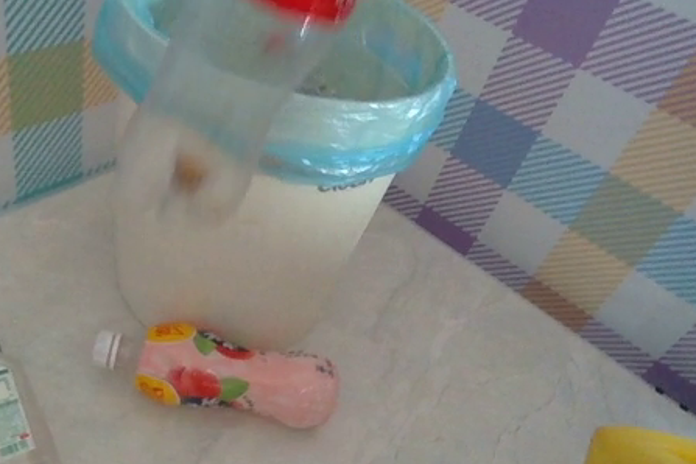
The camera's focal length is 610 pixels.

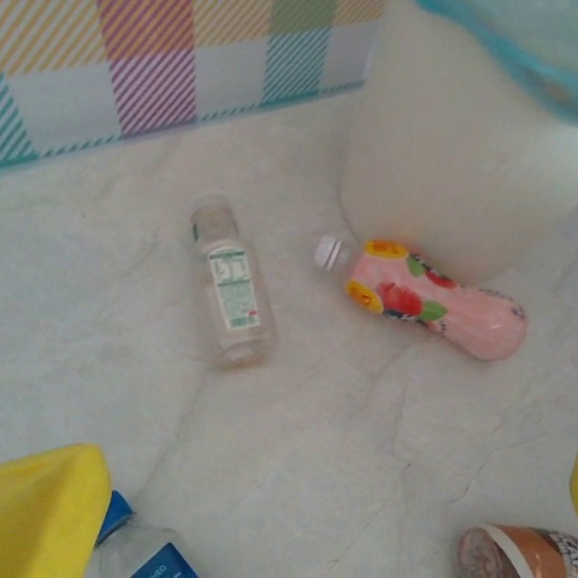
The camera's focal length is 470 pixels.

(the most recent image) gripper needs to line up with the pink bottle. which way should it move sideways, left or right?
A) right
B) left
A
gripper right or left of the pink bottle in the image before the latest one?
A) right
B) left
A
